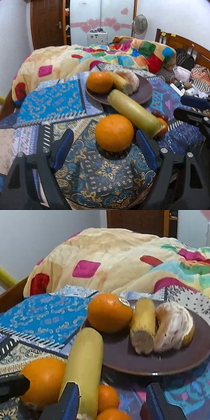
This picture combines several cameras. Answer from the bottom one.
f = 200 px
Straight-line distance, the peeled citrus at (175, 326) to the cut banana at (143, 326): 43 millimeters.
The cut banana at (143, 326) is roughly 34 millimeters across.
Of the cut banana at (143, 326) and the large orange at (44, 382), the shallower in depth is the large orange.
